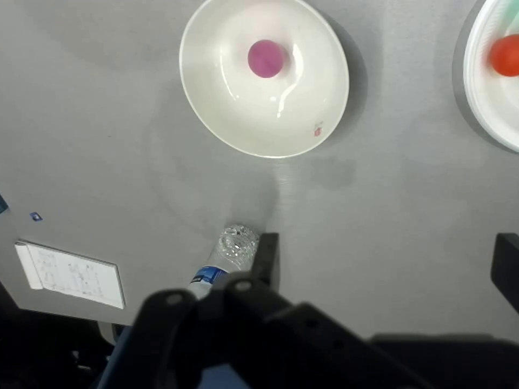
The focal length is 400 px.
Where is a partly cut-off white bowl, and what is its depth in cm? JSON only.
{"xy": [273, 116], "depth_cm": 46.7}
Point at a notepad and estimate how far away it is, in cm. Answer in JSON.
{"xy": [61, 272], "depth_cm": 81.1}
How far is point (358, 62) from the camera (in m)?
0.440
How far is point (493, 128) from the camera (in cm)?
42.4
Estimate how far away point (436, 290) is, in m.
0.616
